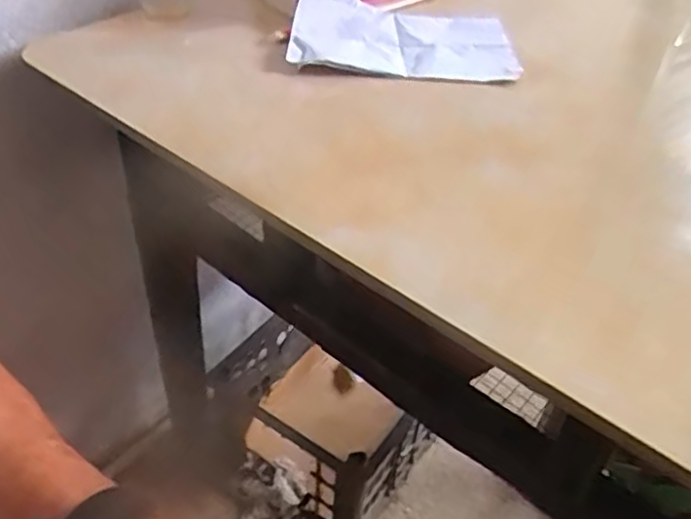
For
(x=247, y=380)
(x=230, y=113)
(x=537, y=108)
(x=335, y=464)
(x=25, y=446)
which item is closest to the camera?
(x=25, y=446)

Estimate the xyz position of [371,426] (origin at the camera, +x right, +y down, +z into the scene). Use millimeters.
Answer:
(43, 277, 1109)

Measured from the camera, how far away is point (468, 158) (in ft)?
1.727

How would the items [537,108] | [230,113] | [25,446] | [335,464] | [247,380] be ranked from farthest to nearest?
[247,380] > [335,464] > [537,108] > [230,113] > [25,446]

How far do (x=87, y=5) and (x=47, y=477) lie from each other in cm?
49.6

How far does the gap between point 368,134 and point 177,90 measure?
0.168 m

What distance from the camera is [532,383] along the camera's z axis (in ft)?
1.153

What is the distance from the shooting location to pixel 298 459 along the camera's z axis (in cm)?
101.3

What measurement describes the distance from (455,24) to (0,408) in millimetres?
545

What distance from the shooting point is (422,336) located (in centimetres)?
57.9

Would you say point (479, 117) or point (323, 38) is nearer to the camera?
point (479, 117)

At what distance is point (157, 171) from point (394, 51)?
0.879ft

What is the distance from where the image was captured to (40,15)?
0.625 metres

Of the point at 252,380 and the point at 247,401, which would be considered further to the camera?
the point at 252,380

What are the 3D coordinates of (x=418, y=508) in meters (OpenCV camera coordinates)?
(0.111, 0.382, 1.031)

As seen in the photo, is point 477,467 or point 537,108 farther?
point 477,467

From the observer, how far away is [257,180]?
0.453 m

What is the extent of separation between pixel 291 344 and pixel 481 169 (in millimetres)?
607

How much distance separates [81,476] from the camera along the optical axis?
35.0 centimetres

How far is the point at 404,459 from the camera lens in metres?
1.047

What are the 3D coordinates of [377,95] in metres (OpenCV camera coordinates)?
(0.027, -0.138, 0.560)

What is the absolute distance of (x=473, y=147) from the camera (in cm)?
53.3

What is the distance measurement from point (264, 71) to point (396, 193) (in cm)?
18.3
